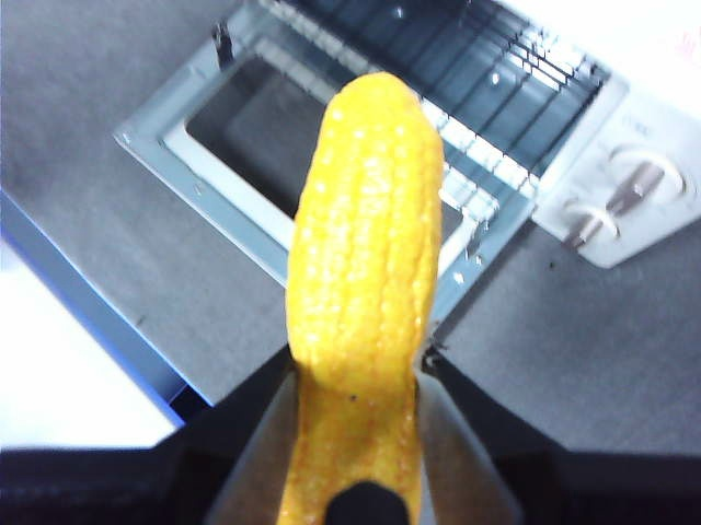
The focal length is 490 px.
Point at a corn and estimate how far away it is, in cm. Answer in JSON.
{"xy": [366, 243], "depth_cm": 11.0}
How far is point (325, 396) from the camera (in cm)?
11.3
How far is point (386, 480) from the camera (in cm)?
11.1
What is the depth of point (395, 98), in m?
0.115
